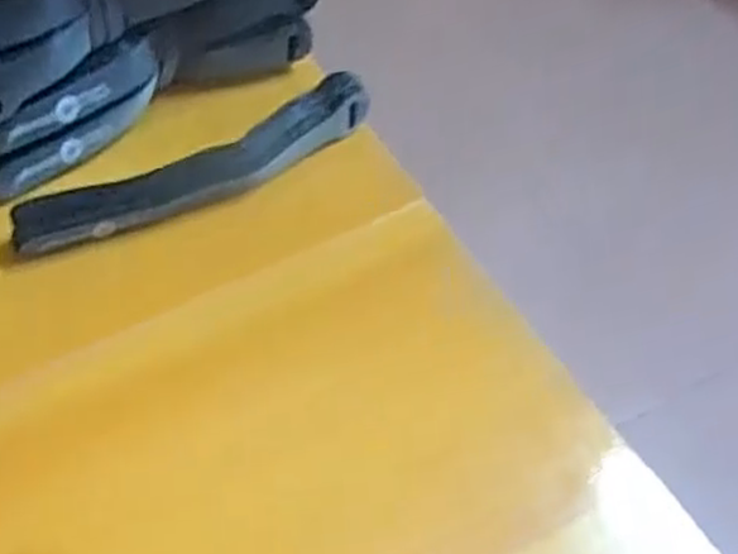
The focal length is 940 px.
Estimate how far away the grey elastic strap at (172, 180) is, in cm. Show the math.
Edge pixels: (11, 248), (367, 100)
True size ≈ 19.6 cm
Size in pixels = √((367 − 11)² + (248 − 100)²) = 386 px
Depth = focal length × true size ÷ size in pixels = 940 × 19.6 ÷ 386 = 47.7 cm
